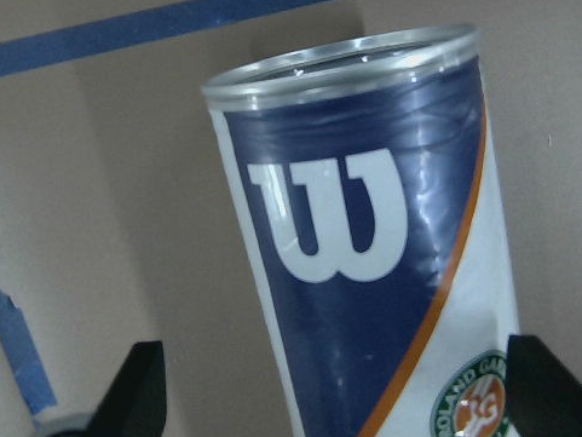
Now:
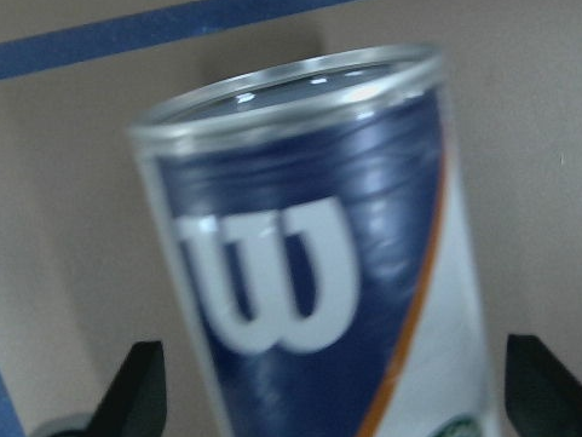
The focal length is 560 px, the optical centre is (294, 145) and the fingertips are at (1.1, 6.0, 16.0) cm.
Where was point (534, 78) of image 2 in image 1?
[523, 65]
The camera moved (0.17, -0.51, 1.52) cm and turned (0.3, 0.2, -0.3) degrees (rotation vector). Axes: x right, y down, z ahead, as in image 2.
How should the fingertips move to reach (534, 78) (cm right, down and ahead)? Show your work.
Match in image 1: (523, 65)
Lens distortion: small
Corrected for the turn = (523, 65) rotated by (-0.3, -0.2, 0.3) degrees = (521, 69)
Shift in x = 521 − 534 = -13 px
Pixels from centre = 521 − 294 = 227 px
Depth = (focal length × move right − pixels from centre × move ahead) / shift = (560 × 0.17 − 227 × 1.52) / (-13) = (95.2 − 345.04) / (-13) = -249.84 / (-13) = 19.2 cm
Right of the camera = (x − centre x) × depth / focal length = (534 − 294) × 19.2 / 560 = 8.2 cm
Down from the camera = (y − centre y) × depth / focal length = (78 − 145) × 19.2 / 560 = -2.3 cm
Offset = (right, down, depth) − fingertips = (8.2, -2.3, 19.2) − (1.1, 6.0, 16.0) = (7.1, -8.3, 3.2) cm
Between the fingers? no
